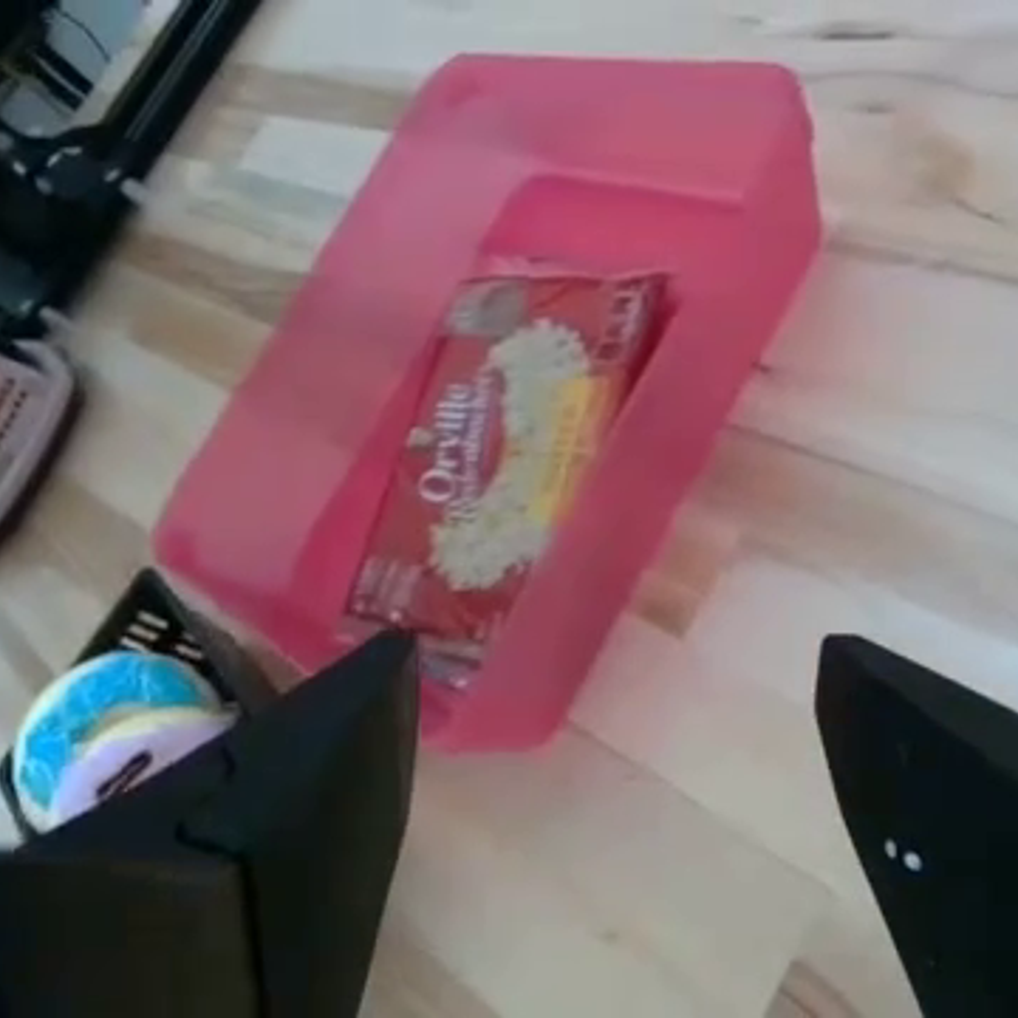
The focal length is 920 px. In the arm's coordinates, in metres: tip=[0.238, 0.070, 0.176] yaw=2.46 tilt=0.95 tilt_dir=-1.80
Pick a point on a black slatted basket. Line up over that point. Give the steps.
Black slatted basket: at (154, 626)
Spot straight below the gripper: (934, 844)
Offset right in the image ≈ -0.294 m
Offset up in the image ≈ 0.103 m
Image right, in the arm's axes = (cos(yaw), sin(yaw)) = (cos(2.46), sin(2.46)) = (-0.777, 0.630)
Image up, in the arm's axes = (-sin(yaw), cos(yaw)) = (-0.630, -0.777)
Move = offset right × image right + offset up × image up = -0.294 × (-0.777, 0.630) + 0.103 × (-0.630, -0.777) = (0.164, -0.265) m
Goal = tip + move = (0.238, 0.070) + (0.164, -0.265) = (0.402, -0.195) m
Length of the move = √(0.164² + (-0.265)²) = 0.312 m
Lined up before moving (within 0.02 m)? 0.312 ≥ 0.02, so no
